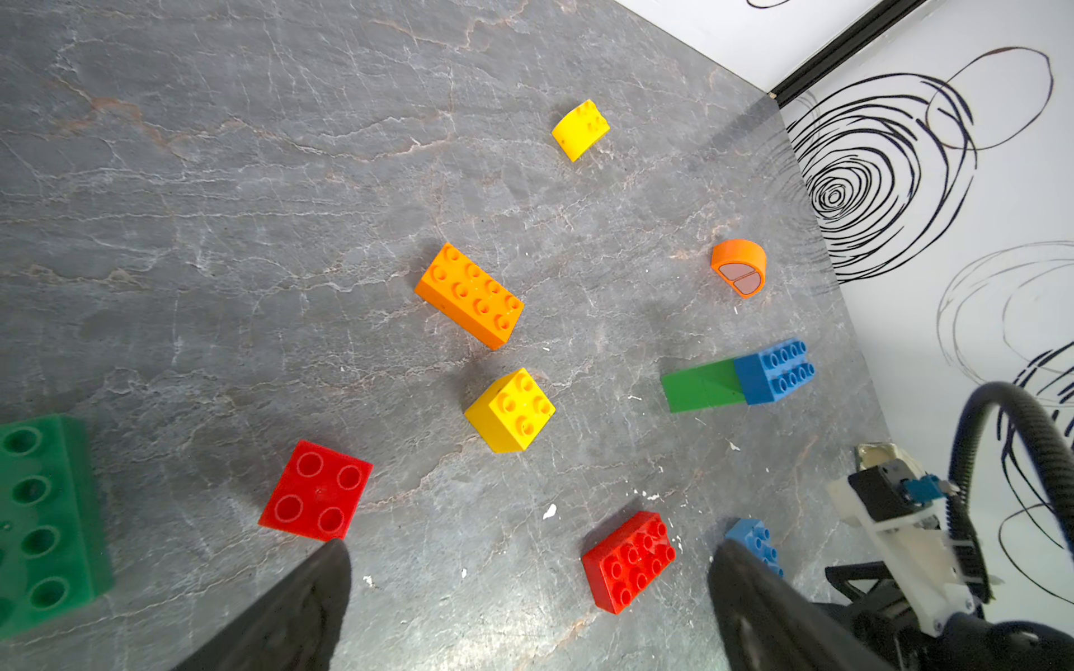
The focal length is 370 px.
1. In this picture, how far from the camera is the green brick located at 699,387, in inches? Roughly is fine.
12 in, roughly.
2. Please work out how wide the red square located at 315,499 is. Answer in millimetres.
I'd say 31 mm.
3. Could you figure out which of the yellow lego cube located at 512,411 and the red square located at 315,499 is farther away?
The yellow lego cube is further.
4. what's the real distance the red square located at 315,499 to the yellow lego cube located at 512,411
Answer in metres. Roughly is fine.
Approximately 0.10 m.
